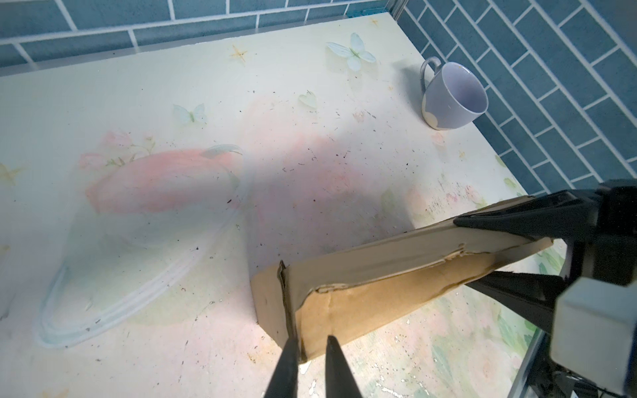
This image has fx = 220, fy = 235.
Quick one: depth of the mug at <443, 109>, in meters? 0.440
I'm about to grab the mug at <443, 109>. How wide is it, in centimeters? 12.4
